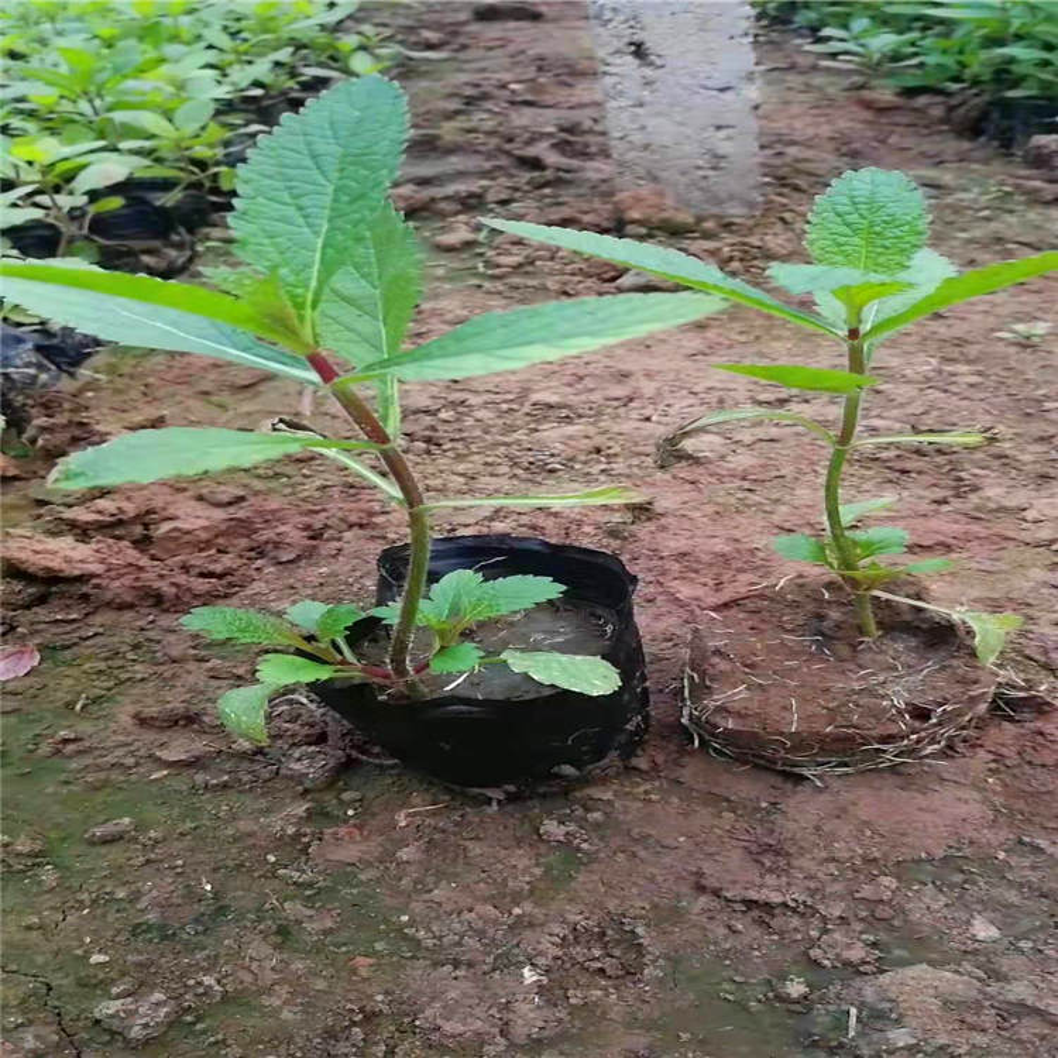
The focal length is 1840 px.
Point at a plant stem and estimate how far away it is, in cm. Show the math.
Pixel: (409, 502)
Endpoints: (322, 353), (412, 677)
Apparent size = √((412 − 322)² + (677 − 353)²) = 336 px
Real size ≈ 10.1 cm
Distance from the camera = focal length × real size ÷ apparent size = 1840 × 10.1 ÷ 336 = 55.3 cm
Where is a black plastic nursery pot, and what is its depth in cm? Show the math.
Pixel: (514, 722)
Endpoints: (370, 739), (638, 629)
Apparent size = √((638 − 370)² + (739 − 629)²) = 290 px
Real size ≈ 9.4 cm
Distance from the camera = focal length × real size ÷ apparent size = 1840 × 9.4 ÷ 290 = 59.6 cm
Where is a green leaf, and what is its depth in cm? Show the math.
Pixel: (540, 333)
Endpoints: (360, 370), (715, 299)
Apparent size = √((715 − 360)² + (370 − 299)²) = 362 px
Real size ≈ 9.4 cm
Distance from the camera = focal length × real size ÷ apparent size = 1840 × 9.4 ÷ 362 = 47.8 cm
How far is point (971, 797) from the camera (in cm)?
59.0
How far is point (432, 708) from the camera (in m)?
0.579
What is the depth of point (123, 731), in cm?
64.5
